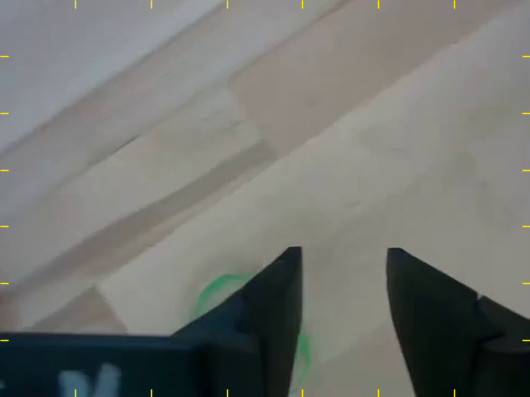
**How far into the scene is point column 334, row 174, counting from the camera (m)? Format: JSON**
{"answer_m": 0.17}

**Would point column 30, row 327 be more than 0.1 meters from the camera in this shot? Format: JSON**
{"answer": true}

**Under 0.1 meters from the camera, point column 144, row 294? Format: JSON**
{"answer": false}

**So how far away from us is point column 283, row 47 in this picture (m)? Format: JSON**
{"answer_m": 0.18}

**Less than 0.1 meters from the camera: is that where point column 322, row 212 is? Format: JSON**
{"answer": false}

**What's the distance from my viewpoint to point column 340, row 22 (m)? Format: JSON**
{"answer_m": 0.18}

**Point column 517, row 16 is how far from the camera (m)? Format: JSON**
{"answer_m": 0.17}

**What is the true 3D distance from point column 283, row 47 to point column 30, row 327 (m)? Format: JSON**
{"answer_m": 0.18}

